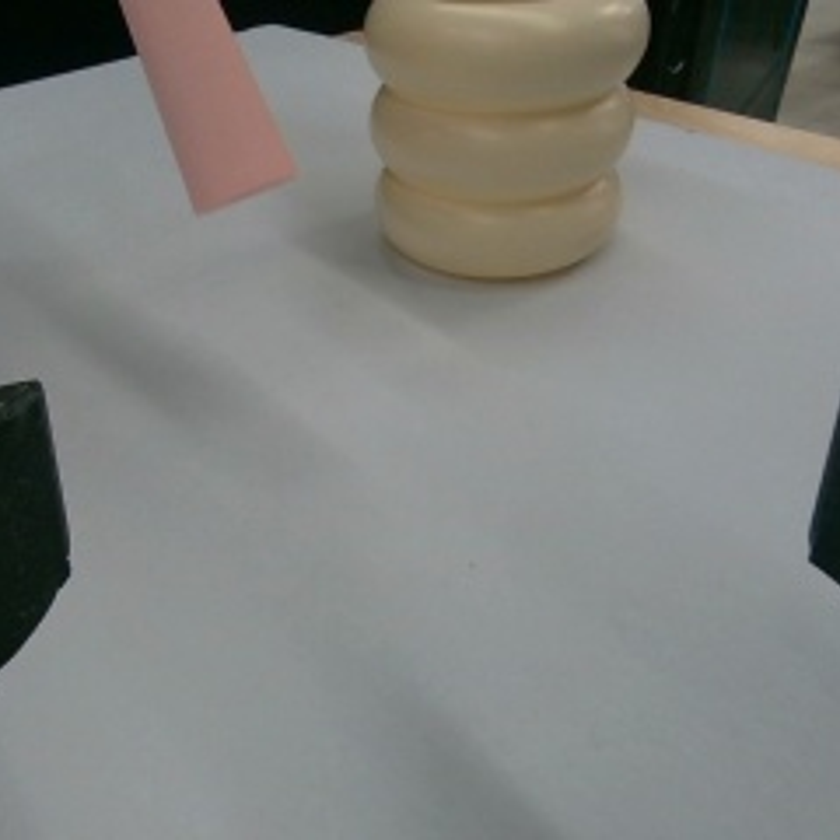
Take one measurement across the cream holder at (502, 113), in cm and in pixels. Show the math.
True size ≈ 9.2 cm
Edge pixels: (376, 140), (624, 140)
Size in the image = 624 - 376 = 248 px
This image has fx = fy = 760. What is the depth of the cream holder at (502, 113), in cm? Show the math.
Depth = focal length * true size / size in the image = 760 * 9.2 / 248 = 28.2 cm
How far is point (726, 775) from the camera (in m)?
0.151
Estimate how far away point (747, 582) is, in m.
0.187
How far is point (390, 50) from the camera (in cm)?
26.7
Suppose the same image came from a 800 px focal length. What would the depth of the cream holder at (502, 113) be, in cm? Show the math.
Depth = focal length * true size / size in the image = 800 * 9.2 / 248 = 29.7 cm
